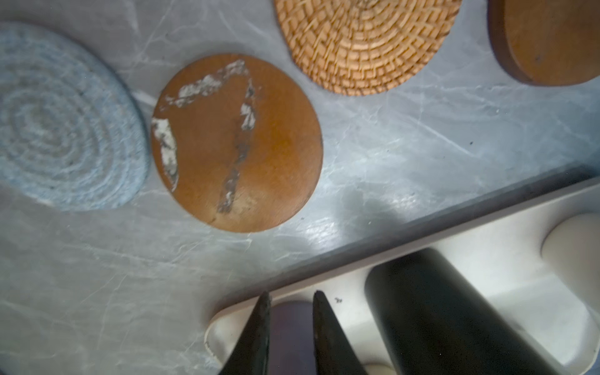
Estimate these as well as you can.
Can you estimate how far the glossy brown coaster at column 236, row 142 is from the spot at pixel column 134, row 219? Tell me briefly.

roughly 0.102 metres

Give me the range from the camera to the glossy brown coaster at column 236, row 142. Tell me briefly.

Maybe 0.134 metres.

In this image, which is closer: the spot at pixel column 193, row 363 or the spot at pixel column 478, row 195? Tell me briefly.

That would be the spot at pixel column 478, row 195.

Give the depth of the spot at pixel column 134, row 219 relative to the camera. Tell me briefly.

Its depth is about 0.161 metres.

